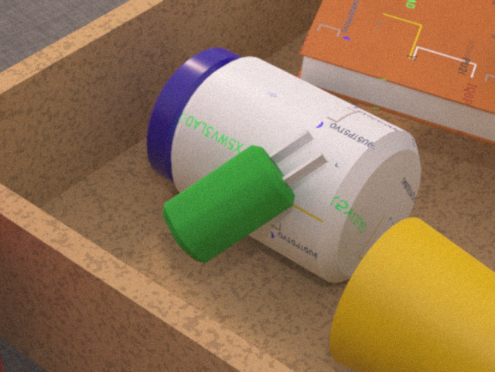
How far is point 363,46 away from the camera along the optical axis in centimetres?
56.2

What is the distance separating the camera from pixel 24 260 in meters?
0.47

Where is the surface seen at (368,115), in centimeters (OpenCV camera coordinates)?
(5.1, -2.9, 52.7)

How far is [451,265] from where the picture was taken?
46.7 centimetres

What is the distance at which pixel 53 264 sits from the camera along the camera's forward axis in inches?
18.11

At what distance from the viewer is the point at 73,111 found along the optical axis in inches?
22.41

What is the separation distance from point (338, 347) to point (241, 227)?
61mm

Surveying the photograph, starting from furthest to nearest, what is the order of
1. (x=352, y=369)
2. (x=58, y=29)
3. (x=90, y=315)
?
(x=58, y=29)
(x=352, y=369)
(x=90, y=315)

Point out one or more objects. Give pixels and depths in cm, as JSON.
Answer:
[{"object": "plug", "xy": [236, 199], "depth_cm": 48.6}]

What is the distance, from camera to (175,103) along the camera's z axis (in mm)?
545

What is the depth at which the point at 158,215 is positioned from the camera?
57.8 centimetres

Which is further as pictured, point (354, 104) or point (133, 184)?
point (354, 104)

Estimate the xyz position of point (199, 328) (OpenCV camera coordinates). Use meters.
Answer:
(-0.016, 0.048, 0.425)

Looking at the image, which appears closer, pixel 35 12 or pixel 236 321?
pixel 236 321

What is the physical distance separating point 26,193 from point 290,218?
130 millimetres

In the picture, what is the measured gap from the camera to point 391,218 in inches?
21.25

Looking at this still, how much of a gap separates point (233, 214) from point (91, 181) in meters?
0.13

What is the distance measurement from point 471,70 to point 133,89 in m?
0.16
